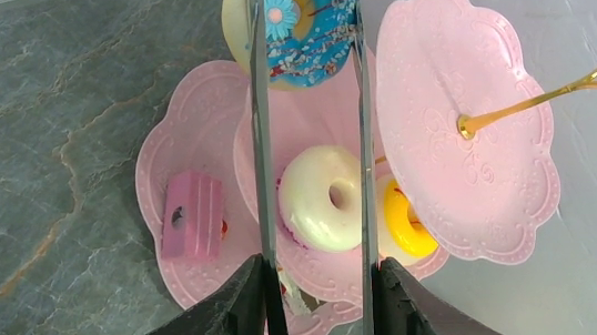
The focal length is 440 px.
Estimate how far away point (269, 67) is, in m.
0.175
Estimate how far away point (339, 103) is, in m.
0.307
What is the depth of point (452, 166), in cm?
23.0
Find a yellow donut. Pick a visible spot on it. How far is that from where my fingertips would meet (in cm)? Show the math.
Where the fingertips would meet: at (322, 267), depth ≈ 14.9 cm
Yellow donut: at (411, 235), depth ≈ 30.9 cm
Forward = object depth - fingertip depth = 30.9 - 14.9 = 16.0 cm
Right of the fingertips ≈ 6.0 cm
Down from the fingertips ≈ -0.3 cm
Straight-line distance = √(forward² + right² + down²) = √(16.0² + 6.0² + (-0.3)²) = 17.1 cm
